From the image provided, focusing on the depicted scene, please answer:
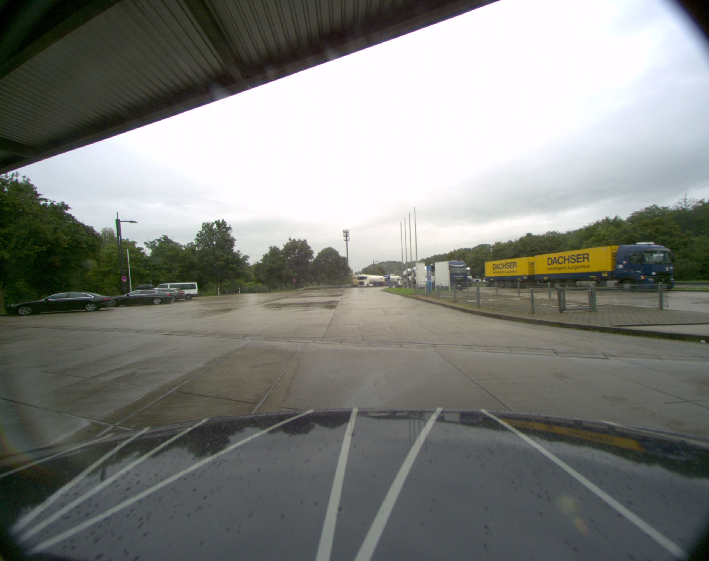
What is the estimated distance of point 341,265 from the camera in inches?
2525

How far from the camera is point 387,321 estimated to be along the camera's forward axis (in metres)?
10.0

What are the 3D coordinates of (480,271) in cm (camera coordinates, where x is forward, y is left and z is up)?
(6676, -3337, 318)

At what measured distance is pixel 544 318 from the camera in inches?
343

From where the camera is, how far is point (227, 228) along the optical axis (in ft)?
146

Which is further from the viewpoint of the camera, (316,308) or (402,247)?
(402,247)

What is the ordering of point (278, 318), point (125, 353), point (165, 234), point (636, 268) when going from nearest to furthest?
point (125, 353)
point (278, 318)
point (636, 268)
point (165, 234)

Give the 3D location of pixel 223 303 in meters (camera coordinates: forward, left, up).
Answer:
(22.49, 12.00, -1.82)

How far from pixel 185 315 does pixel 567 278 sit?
33552 mm

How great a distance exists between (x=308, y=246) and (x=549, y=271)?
46928 millimetres

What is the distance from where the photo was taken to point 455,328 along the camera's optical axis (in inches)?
325

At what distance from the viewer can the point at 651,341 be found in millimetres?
5762

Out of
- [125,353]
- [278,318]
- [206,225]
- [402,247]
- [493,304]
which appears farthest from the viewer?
[206,225]

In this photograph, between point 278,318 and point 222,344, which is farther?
point 278,318

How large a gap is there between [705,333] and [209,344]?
41.4 ft

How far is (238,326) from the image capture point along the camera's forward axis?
9.67 meters

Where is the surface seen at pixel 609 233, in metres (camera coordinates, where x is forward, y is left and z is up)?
(36.76, -37.46, 7.27)

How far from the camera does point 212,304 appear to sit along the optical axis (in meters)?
22.2

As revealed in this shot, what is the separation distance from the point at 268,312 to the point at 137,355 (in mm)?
7923

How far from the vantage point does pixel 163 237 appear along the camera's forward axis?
75.7 m

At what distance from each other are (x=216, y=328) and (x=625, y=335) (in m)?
12.3

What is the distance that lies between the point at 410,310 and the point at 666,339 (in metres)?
8.69

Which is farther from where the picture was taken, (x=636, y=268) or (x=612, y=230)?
(x=612, y=230)
